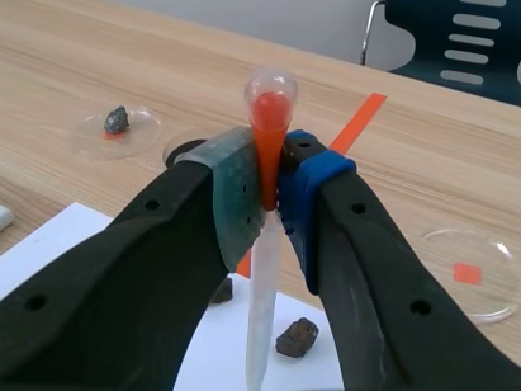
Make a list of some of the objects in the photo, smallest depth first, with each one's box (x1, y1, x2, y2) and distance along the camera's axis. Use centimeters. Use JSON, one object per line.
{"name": "dark rock", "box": [275, 317, 319, 358], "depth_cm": 32.0}
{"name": "dark rock", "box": [210, 277, 233, 305], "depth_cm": 35.8}
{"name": "orange tape strip", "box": [236, 250, 251, 278], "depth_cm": 38.8}
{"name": "orange tape strip", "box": [454, 263, 482, 284], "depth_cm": 39.6}
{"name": "clear petri dish", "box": [70, 105, 161, 161], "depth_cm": 51.7}
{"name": "dark rock", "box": [104, 105, 129, 135], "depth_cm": 52.2}
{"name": "orange tape strip", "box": [330, 93, 387, 154], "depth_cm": 54.1}

